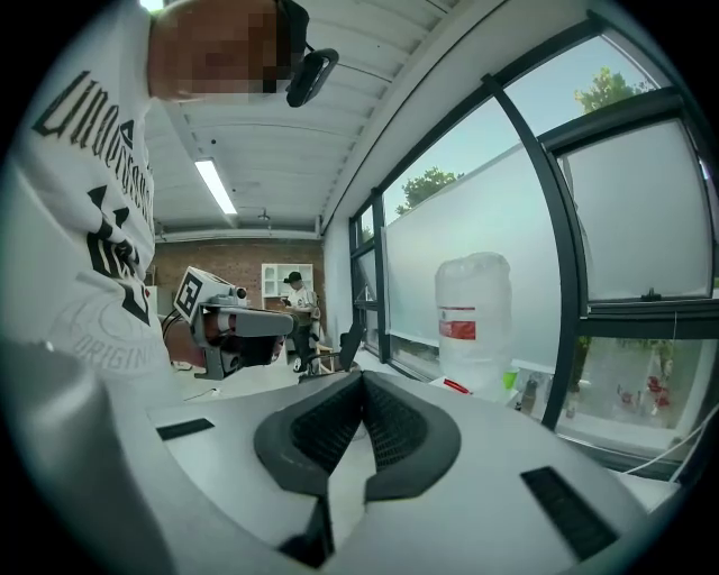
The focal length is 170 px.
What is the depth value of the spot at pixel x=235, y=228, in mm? 2833mm
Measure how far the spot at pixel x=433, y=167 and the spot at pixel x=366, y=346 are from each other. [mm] 2405mm
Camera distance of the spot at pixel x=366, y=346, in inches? 99.9in
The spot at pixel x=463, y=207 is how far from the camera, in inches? 39.8in
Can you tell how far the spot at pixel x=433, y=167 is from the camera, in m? 1.234m
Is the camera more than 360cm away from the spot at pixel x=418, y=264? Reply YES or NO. NO
